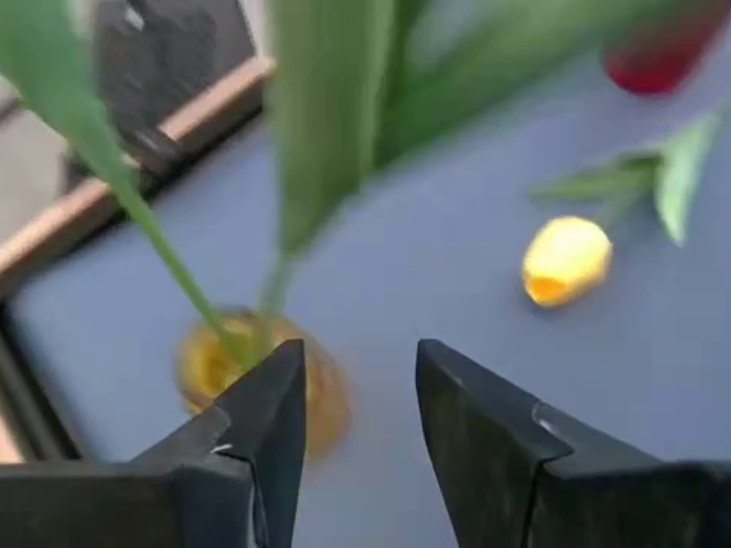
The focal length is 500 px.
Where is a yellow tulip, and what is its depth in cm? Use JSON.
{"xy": [570, 250], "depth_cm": 24.8}
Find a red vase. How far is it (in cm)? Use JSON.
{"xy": [654, 58], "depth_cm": 28.2}
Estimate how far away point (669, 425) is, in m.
0.241
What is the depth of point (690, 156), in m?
0.285
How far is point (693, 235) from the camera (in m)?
0.273
